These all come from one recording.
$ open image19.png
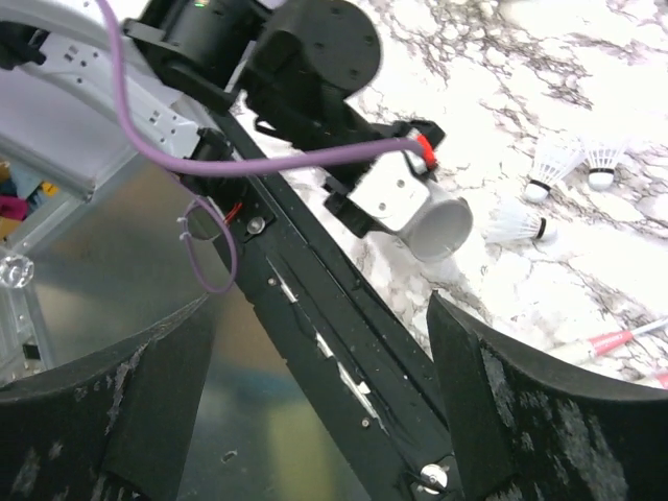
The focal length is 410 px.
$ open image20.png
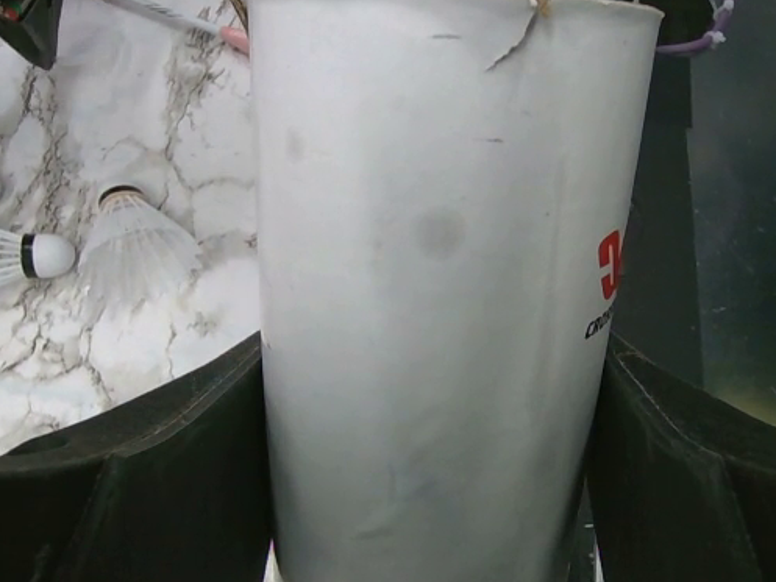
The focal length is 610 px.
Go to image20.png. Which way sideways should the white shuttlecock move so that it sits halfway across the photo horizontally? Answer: right
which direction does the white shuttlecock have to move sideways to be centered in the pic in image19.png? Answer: left
